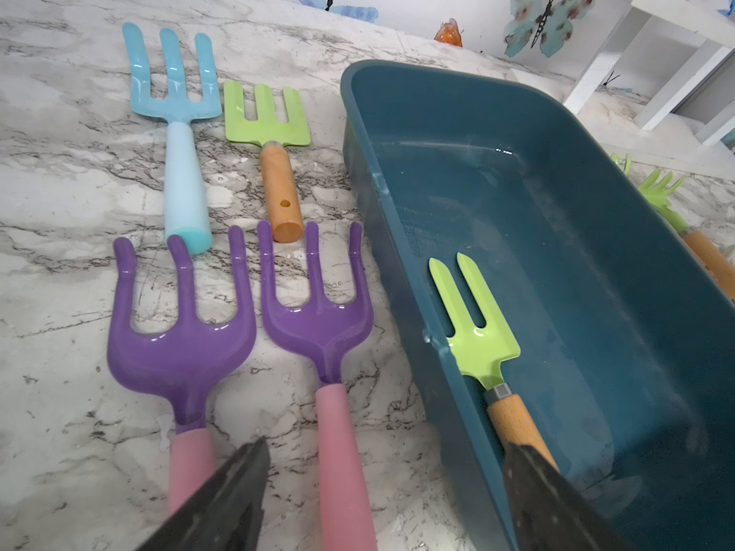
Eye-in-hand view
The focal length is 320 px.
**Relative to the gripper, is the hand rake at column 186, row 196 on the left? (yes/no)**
yes

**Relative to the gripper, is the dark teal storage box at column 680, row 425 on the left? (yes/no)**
no

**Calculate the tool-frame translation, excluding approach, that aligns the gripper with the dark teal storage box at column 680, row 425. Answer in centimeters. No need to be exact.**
right by 22 cm; down by 12 cm

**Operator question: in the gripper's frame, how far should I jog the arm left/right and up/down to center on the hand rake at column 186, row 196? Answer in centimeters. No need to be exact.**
left by 12 cm; up by 4 cm

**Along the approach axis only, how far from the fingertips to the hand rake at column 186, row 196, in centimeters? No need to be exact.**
approximately 14 cm

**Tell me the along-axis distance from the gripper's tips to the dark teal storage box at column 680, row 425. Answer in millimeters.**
approximately 106 mm

